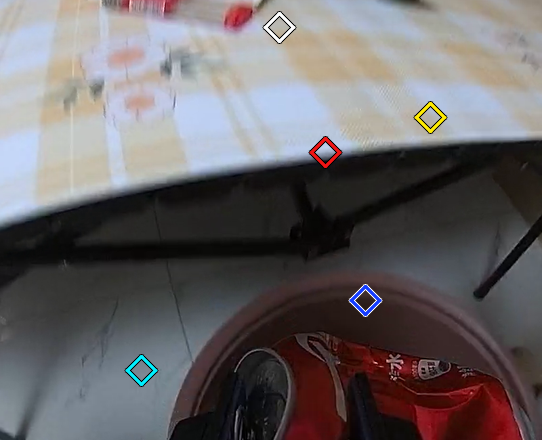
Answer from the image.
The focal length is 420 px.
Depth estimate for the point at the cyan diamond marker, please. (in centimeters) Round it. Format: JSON {"result_cm": 56}
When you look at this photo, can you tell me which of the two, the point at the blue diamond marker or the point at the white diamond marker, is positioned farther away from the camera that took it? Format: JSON {"result": "point at the blue diamond marker"}
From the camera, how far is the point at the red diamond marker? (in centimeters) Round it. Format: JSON {"result_cm": 14}
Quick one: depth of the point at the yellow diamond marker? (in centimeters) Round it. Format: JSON {"result_cm": 16}
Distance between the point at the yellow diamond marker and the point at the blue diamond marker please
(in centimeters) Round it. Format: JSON {"result_cm": 17}
